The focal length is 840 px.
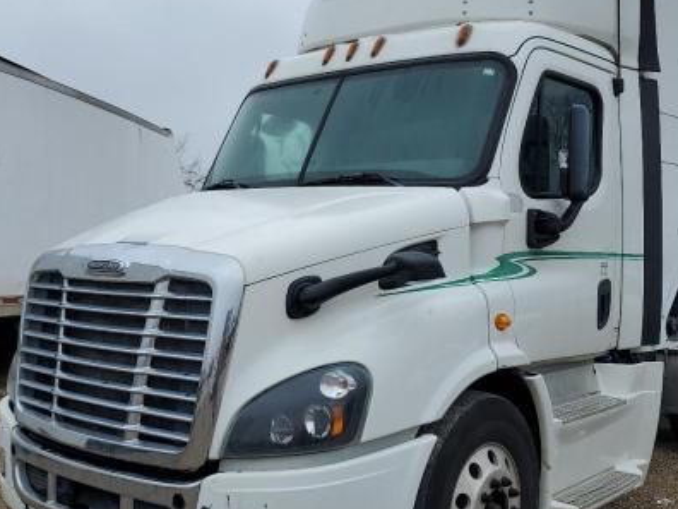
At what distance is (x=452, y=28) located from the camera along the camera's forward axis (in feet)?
14.4

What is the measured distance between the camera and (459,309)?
3495 millimetres

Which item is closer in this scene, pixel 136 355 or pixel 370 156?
pixel 136 355

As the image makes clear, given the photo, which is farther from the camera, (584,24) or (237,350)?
(584,24)

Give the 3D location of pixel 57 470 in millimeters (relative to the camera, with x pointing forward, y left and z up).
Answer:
(3448, 1134, -870)

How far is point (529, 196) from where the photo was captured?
160 inches

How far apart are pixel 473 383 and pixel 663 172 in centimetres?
268

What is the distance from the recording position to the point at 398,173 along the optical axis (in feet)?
13.2

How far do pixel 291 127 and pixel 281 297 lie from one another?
5.75 ft

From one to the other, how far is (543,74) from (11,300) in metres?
7.22

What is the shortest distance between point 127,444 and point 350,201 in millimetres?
1365

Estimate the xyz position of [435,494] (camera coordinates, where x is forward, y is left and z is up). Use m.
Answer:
(3.31, -0.38, -0.95)

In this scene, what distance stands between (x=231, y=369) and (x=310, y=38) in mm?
3099

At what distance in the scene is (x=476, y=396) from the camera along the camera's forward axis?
11.7 ft

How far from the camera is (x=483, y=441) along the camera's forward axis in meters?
3.58

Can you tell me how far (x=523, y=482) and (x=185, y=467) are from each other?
160cm

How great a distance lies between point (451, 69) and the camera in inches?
167

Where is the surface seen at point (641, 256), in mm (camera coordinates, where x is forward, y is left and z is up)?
(4986, -1820, -10)

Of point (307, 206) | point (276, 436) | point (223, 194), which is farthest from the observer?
point (223, 194)

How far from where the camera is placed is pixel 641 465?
4814 mm

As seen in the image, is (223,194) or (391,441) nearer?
(391,441)

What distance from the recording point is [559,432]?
4.02m

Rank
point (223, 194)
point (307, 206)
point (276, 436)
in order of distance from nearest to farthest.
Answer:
point (276, 436) → point (307, 206) → point (223, 194)
